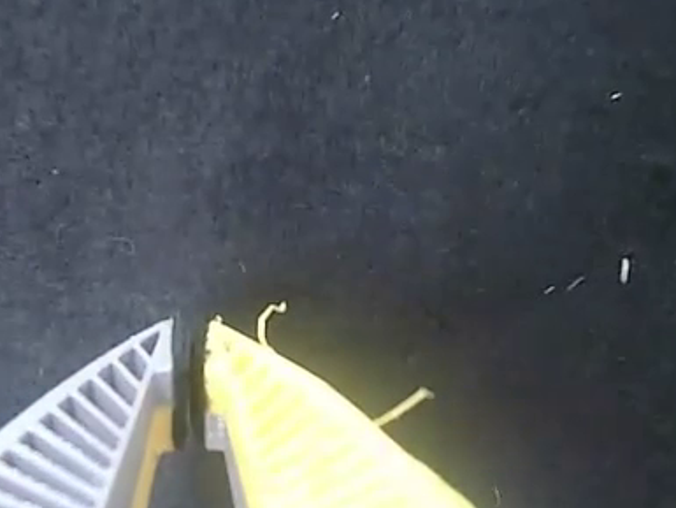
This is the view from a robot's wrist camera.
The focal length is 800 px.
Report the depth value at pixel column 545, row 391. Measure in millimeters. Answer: 149 millimeters
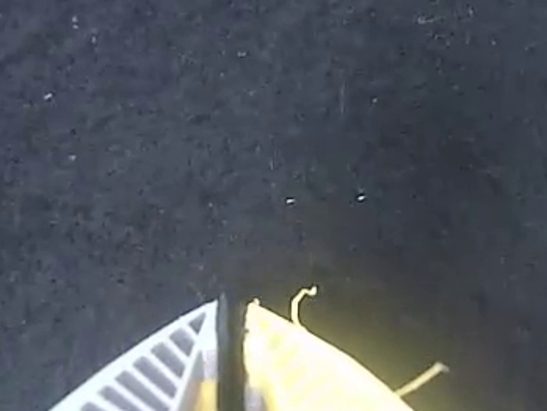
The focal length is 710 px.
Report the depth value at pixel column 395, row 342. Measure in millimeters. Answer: 152 millimeters
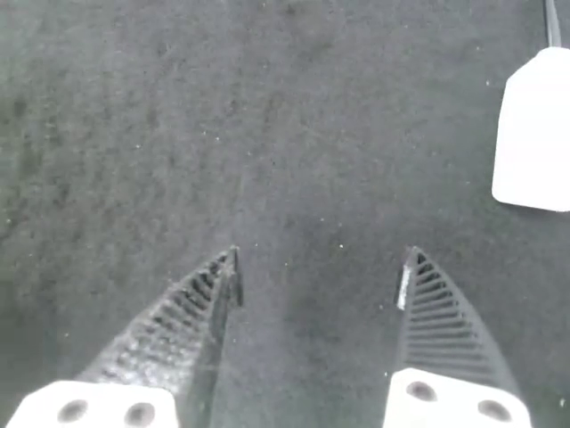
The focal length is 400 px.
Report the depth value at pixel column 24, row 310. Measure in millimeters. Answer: 157 millimeters
